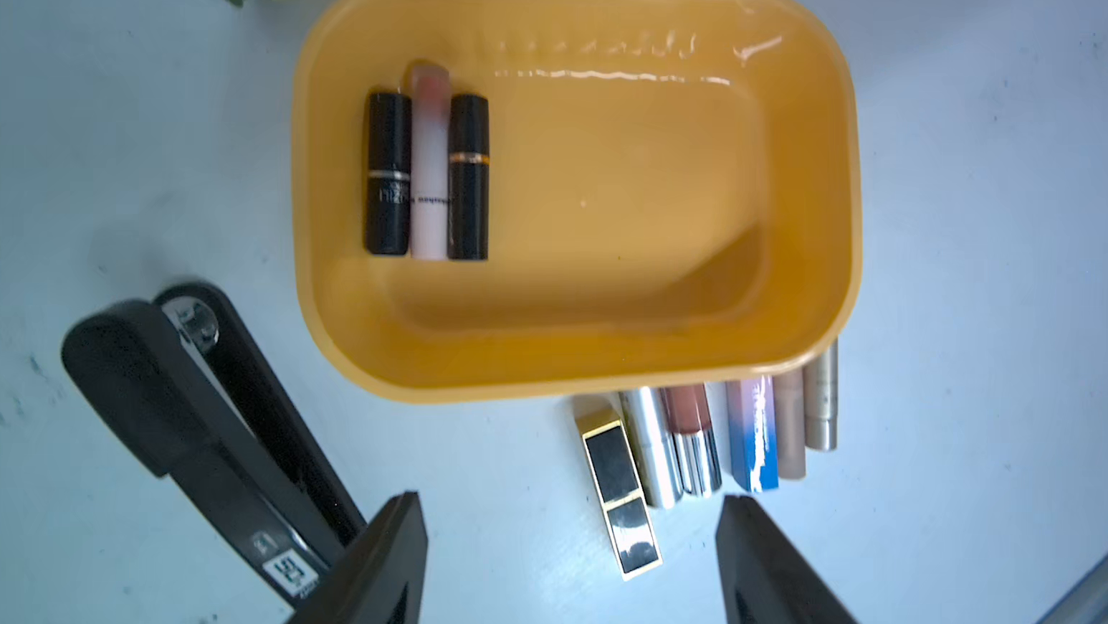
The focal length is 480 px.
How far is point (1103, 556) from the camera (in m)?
0.322
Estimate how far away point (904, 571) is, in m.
0.298
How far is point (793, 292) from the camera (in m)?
0.262
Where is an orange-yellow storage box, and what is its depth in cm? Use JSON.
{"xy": [625, 211], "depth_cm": 27.1}
